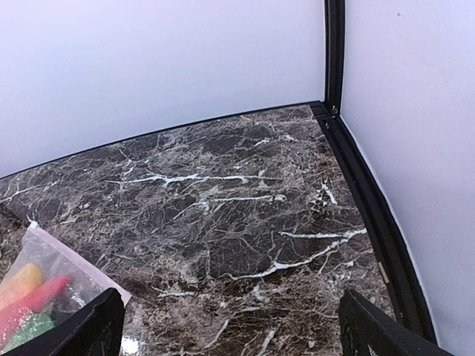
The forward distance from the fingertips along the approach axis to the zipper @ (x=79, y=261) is 18.8 cm.
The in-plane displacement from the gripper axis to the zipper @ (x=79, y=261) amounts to 24.2 cm left and 17.9 cm down.
